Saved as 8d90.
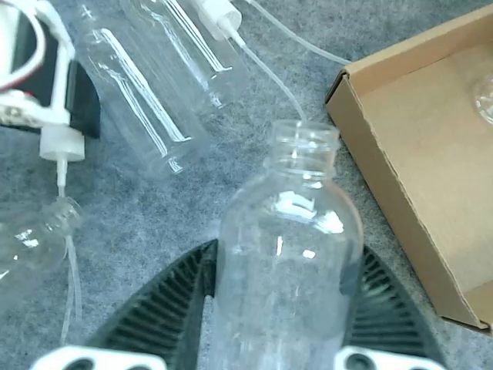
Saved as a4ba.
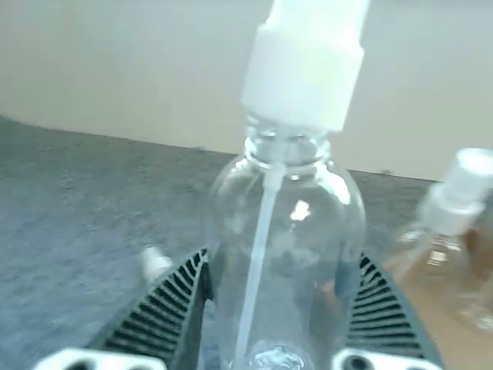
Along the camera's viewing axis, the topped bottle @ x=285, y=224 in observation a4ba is 8.8cm out.
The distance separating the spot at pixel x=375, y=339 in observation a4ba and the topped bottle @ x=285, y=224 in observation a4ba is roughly 3.5cm.
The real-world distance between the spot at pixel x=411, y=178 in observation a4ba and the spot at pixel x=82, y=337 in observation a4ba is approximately 39.0cm.
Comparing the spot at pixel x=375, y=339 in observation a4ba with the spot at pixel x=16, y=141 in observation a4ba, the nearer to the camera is the spot at pixel x=375, y=339 in observation a4ba.
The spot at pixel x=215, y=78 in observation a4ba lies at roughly 47.6cm from the camera.
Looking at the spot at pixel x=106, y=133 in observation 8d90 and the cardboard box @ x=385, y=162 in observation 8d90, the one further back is the spot at pixel x=106, y=133 in observation 8d90.
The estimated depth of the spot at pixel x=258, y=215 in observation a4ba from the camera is 8.8cm.
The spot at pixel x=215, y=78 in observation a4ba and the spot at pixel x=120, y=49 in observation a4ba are 15.3cm apart.
